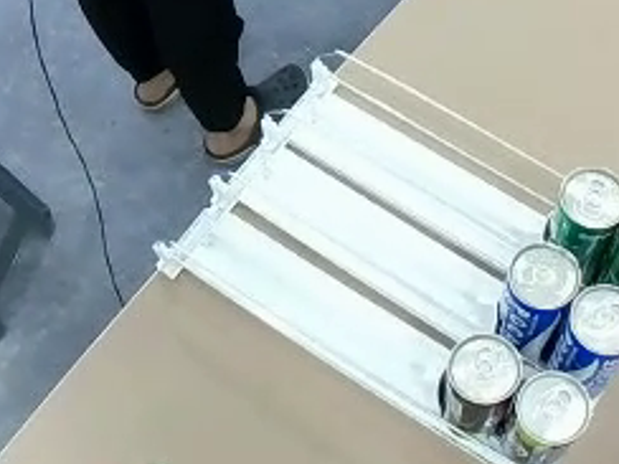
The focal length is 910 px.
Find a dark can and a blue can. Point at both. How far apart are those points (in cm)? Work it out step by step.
Dark can: at (485, 366), depth: about 62.1 cm
Blue can: at (544, 277), depth: about 63.1 cm
Offset across the image: about 7.3 cm
Depth offset = 63.1 - 62.1 = 1.0 cm
Straight-line distance = sqrt(offset across the image^2 + depth offset^2) = sqrt(7.3^2 + 1.0^2) = 7.4 cm
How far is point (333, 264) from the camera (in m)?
0.79
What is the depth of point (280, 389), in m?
0.74
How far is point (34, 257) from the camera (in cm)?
176.6
